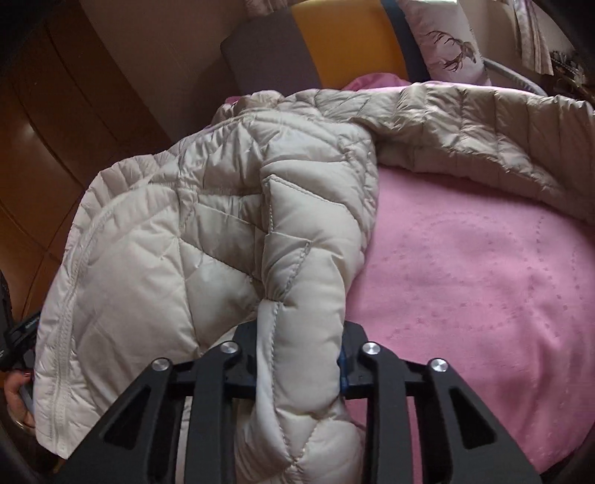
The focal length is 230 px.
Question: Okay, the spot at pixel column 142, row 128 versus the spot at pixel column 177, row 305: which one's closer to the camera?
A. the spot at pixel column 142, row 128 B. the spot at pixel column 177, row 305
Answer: B.

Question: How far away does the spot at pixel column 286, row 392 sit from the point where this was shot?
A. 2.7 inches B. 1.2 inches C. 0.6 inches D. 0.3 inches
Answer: A.

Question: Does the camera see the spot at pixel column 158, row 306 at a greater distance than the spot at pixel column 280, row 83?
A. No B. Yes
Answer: A.

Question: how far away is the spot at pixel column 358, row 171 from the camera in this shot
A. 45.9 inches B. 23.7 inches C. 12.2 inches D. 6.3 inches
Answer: D.

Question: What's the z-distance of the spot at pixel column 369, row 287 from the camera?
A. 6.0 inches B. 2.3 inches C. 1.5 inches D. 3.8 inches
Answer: A.

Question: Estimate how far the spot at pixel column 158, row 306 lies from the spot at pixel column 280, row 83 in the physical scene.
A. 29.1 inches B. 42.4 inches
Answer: B.

